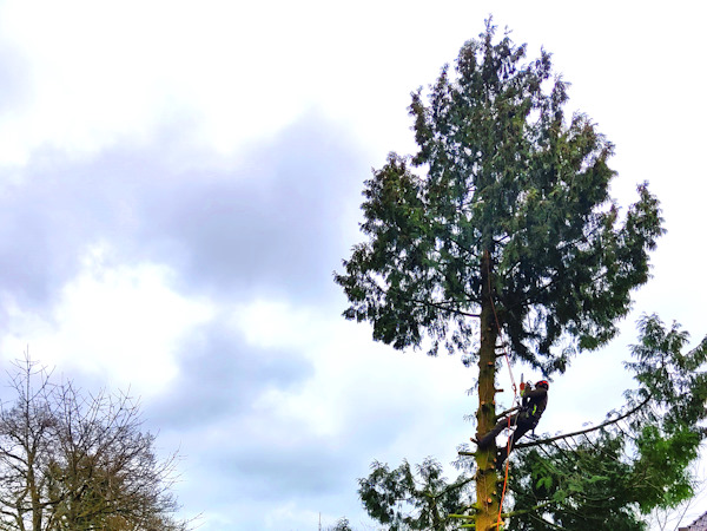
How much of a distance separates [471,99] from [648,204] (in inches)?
154

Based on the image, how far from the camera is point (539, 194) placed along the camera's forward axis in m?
9.49

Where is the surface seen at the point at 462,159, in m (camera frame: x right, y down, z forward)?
(1.98, -1.92, 11.14)

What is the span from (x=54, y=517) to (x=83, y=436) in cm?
160

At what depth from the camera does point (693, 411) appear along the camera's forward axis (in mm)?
8547

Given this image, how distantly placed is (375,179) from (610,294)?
432 centimetres

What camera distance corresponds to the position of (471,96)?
11.6 metres

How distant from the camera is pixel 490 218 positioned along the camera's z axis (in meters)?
9.92

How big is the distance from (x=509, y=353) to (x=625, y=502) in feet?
9.62

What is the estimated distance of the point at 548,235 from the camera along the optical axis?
9258mm

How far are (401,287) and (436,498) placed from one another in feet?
12.2

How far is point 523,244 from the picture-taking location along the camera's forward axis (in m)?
9.39

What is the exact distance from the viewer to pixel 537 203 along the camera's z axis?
9.23m

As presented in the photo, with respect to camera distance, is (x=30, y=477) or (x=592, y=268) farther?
(x=30, y=477)

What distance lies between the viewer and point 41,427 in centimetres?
1187

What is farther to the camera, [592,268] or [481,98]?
[481,98]

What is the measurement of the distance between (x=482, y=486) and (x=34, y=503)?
789 centimetres

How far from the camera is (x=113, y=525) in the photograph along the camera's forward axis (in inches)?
449

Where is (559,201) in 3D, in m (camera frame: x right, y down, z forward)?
(3.14, -0.98, 9.36)

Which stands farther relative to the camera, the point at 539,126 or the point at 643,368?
the point at 539,126

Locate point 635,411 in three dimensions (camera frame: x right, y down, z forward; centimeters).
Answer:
(414, 213, 898)
